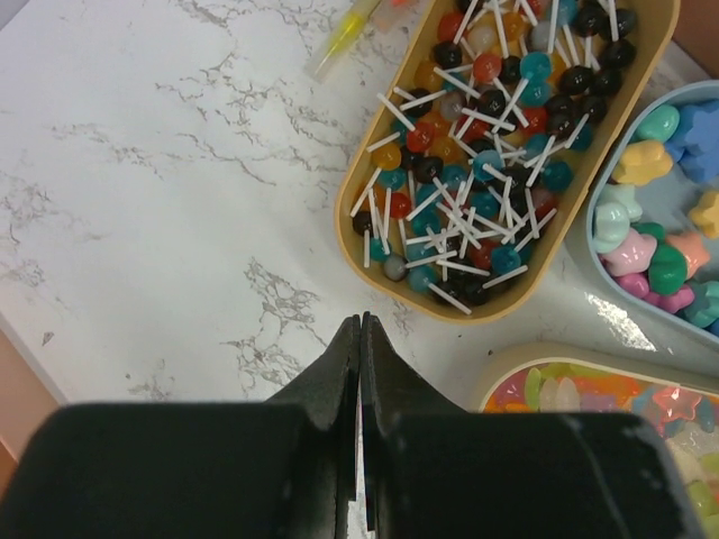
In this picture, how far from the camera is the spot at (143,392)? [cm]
It's about 28.0 cm away.

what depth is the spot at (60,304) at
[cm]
Close to 28.6 cm.

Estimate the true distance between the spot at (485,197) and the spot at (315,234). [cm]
I'd say 9.8 cm.

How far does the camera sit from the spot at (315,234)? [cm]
The spot at (315,234) sits about 25.8 cm away.

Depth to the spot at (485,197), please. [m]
I'd estimate 0.226 m.

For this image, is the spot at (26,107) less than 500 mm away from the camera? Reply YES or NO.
YES

